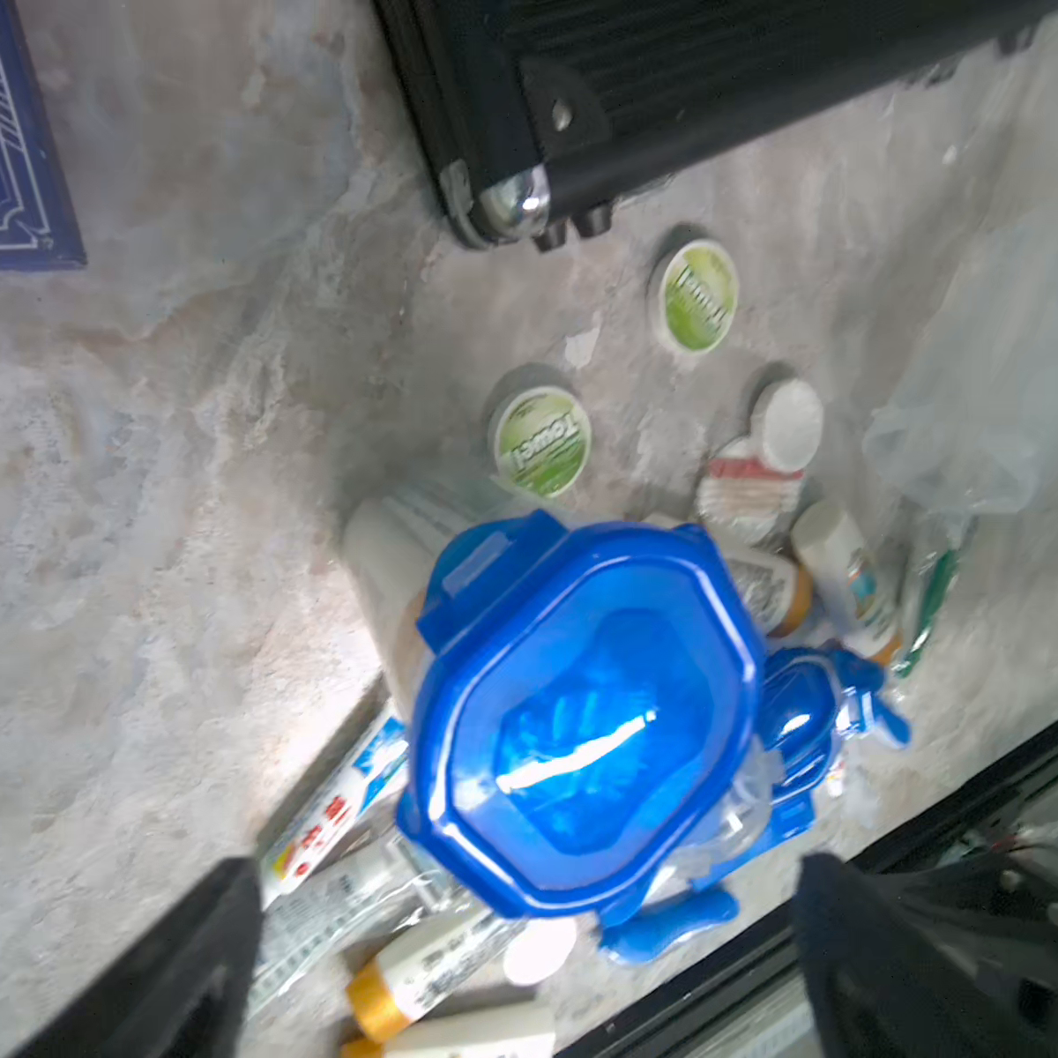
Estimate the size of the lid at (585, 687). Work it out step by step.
Real size ≈ 8.5 cm
Edges: (564, 914), (601, 523)
Apparent size = sqrt((601 - 564)^2 + (914 - 523)^2) = 393 px
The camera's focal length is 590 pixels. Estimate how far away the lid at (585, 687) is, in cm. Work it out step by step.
Distance from the camera = focal length * real size / apparent size = 590 * 8.5 / 393 = 12.8 cm
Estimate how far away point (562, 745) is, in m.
0.128
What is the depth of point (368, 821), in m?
0.279
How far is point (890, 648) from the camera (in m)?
0.382
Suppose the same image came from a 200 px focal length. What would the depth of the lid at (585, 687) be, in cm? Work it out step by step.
Distance from the camera = focal length * real size / apparent size = 200 * 8.5 / 393 = 4.3 cm
